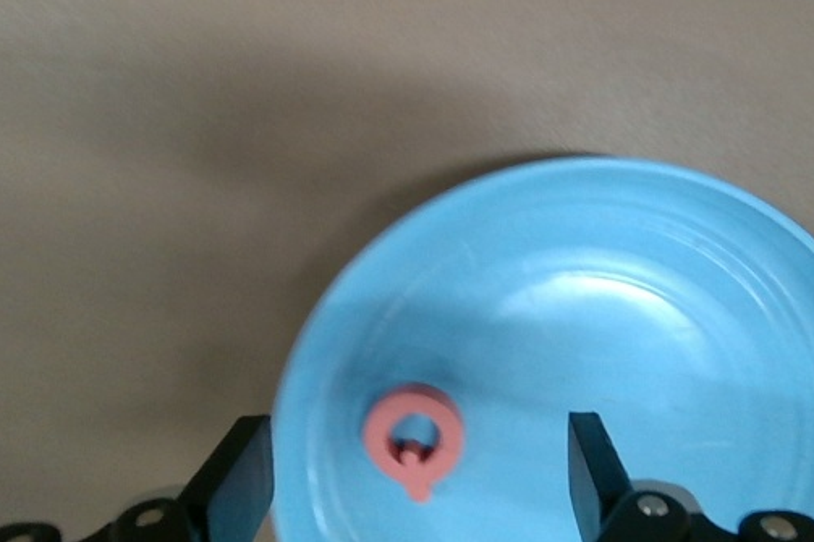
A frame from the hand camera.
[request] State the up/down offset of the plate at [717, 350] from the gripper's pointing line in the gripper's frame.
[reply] 0.9 centimetres up
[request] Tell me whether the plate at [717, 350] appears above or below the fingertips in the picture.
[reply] above
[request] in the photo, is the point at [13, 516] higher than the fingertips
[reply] no
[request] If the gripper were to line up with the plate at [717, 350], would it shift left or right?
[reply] right
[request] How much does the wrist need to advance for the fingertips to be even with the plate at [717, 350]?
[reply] 4.0 centimetres
